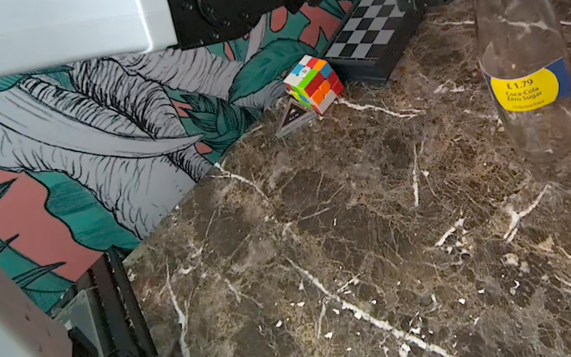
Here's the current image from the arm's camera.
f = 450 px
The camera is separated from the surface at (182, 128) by 30.9 in.
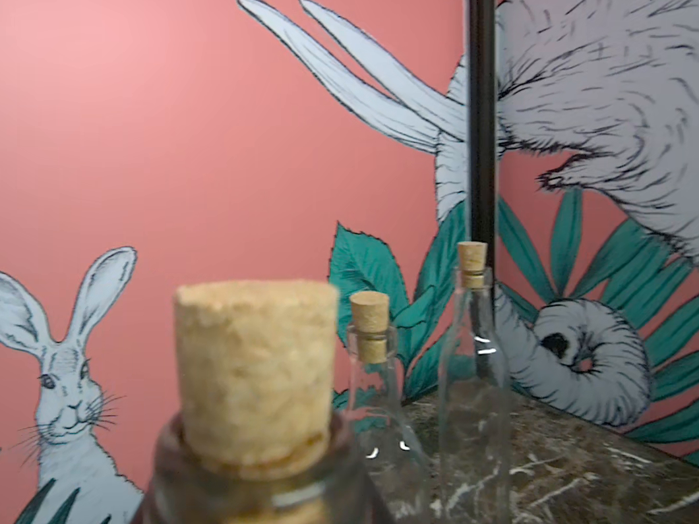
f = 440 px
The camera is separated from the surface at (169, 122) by 18.0 in.
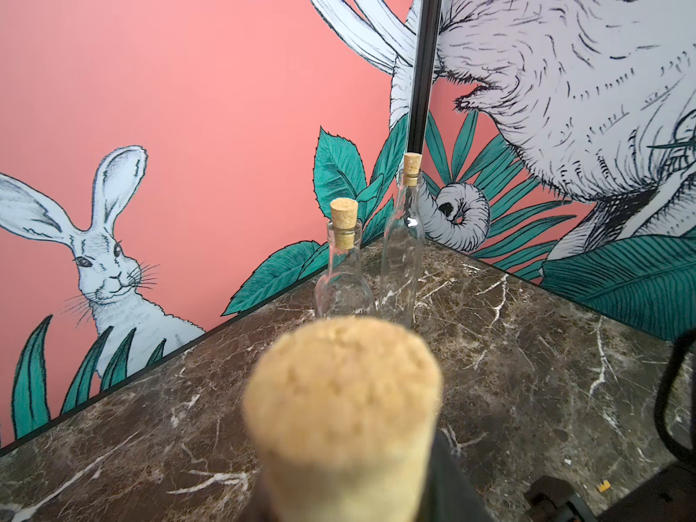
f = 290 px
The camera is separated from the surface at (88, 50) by 12.2 in.
